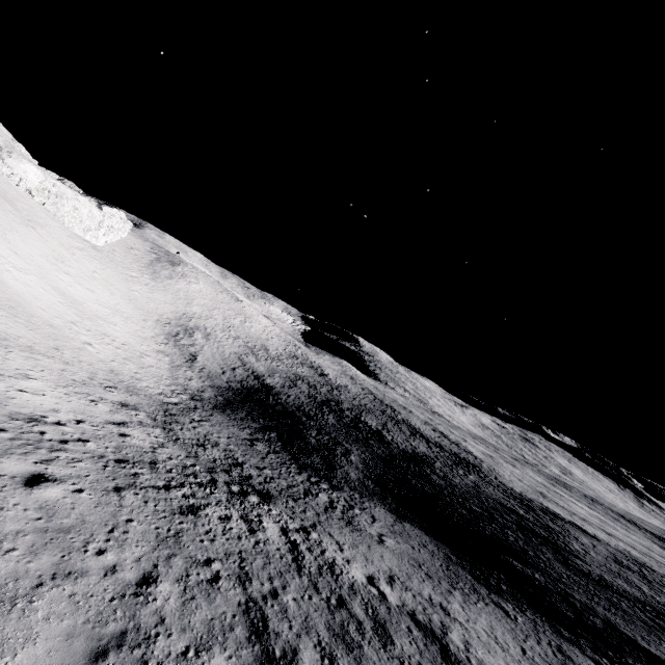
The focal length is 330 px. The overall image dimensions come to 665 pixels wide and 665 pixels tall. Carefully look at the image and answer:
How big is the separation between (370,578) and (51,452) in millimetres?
16024

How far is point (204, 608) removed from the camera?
950cm

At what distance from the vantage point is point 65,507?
10727 mm

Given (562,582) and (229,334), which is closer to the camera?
(562,582)

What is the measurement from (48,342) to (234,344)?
1823 inches

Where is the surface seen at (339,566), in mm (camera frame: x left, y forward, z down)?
(-344, 16922, 11925)

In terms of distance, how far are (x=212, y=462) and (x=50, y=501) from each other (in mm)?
14952

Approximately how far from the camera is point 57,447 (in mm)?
14453

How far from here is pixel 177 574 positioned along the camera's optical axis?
1038 cm

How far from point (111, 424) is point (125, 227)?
62314 millimetres

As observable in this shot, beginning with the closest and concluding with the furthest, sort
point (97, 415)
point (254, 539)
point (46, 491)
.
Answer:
point (46, 491), point (254, 539), point (97, 415)

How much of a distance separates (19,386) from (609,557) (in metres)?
63.5

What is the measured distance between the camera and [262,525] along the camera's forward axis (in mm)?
17766

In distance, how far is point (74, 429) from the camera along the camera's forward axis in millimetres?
17406

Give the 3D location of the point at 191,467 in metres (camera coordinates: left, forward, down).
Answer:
(9.20, 21.73, 8.80)

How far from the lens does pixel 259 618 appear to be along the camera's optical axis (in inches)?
403

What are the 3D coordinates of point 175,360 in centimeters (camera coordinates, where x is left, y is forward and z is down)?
(2633, 5562, 461)

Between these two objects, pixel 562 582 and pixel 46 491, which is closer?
pixel 46 491

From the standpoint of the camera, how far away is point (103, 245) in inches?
2611

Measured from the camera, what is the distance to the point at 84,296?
46.1 m

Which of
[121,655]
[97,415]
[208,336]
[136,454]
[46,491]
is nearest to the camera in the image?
[121,655]

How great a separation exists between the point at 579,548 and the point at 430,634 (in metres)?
40.1
